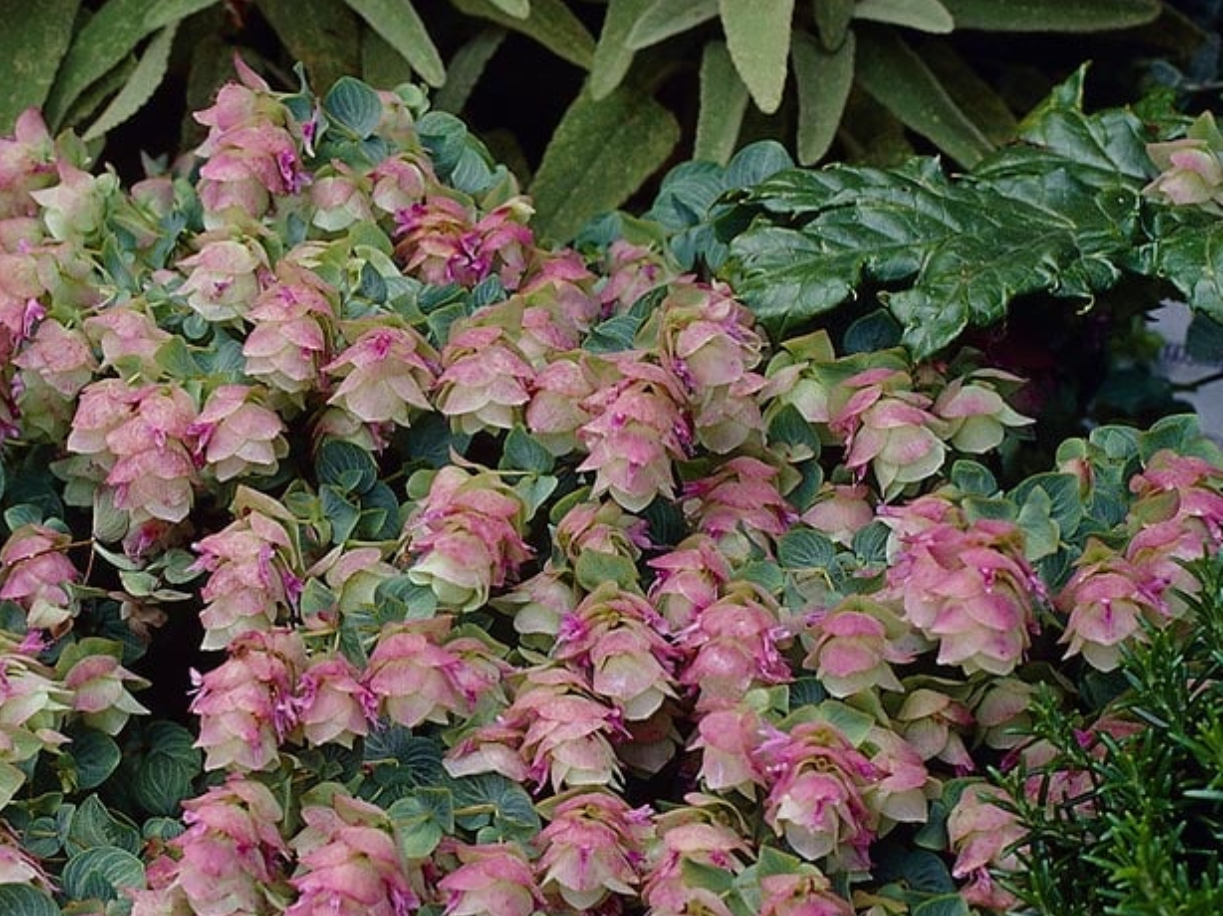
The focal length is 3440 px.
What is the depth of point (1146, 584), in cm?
75.9
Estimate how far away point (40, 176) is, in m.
0.881
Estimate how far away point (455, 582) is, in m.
0.784
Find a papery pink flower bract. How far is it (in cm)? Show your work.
Position in the image: (963, 584)
Edges: (905, 506), (1020, 662)
Size in the image = sqrt((1020 - 905)^2 + (662 - 506)^2) = 194 px
Real size ≈ 4.3 cm
Distance = focal length * real size / size in the image = 3440 * 4.3 / 194 = 76.2 cm
